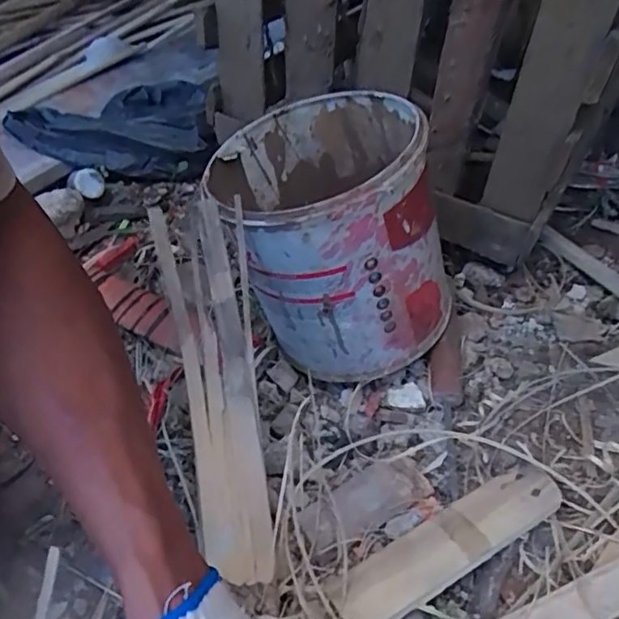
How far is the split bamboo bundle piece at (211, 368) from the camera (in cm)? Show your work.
Edges: (198, 200), (261, 581)
True size ≈ 28.4 cm
Apparent size = √((261 - 198)² + (581 - 200)²) = 386 px
Focal length ≈ 580 px
Depth = focal length × true size / apparent size = 580 × 28.4 / 386 = 42.7 cm
